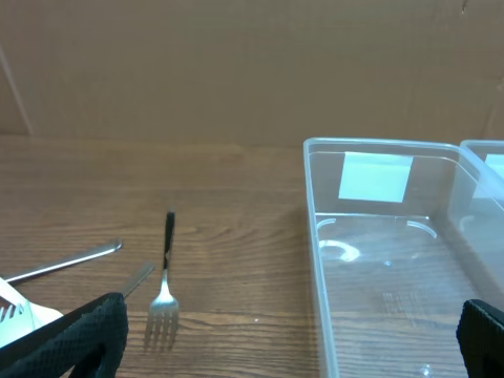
**If the image is given a quarter turn clockwise, would the metal fork located at (x=164, y=308) end up below or above the white fork located at (x=15, y=324)?**
below

**Suppose the white fork located at (x=15, y=324) gets carried past the metal fork located at (x=164, y=308) to its far side. Would it go left or right across the image?**
right

